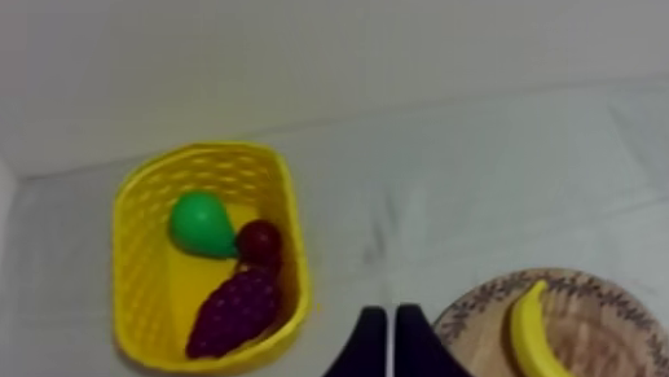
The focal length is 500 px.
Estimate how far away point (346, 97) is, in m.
0.639
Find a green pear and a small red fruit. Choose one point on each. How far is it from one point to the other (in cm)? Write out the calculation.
Green pear: at (202, 222), depth ≈ 52.0 cm
Small red fruit: at (258, 241), depth ≈ 52.9 cm
Gap across the image ≈ 6.4 cm
Depth gap = 52.9 - 52.0 = 0.9 cm
Straight-line distance = √(gap across the image² + depth gap²) = √(6.4² + 0.9²) = 6.5 cm
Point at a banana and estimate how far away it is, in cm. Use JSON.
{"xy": [535, 351], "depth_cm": 48.0}
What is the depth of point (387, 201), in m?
0.613
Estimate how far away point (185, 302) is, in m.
0.524
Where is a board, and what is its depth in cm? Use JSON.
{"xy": [616, 343], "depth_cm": 49.2}
